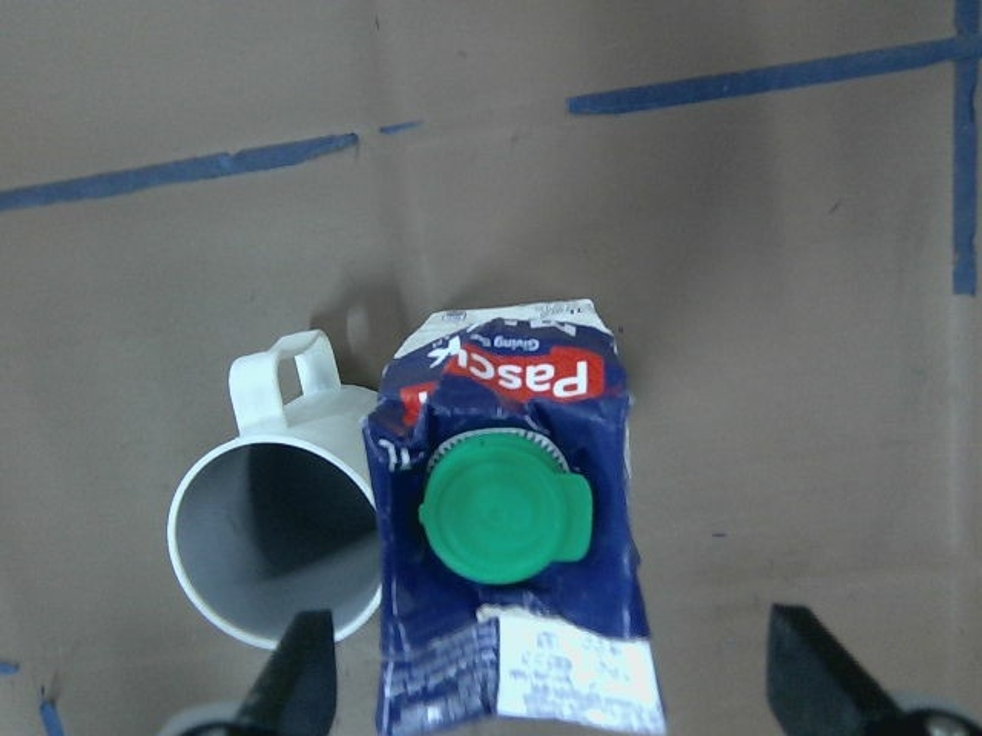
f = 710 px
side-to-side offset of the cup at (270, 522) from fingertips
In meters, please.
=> Left: 0.113 meters
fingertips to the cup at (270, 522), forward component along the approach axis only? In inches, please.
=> 6.2 inches
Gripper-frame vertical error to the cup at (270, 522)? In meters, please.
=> Down: 0.029 meters
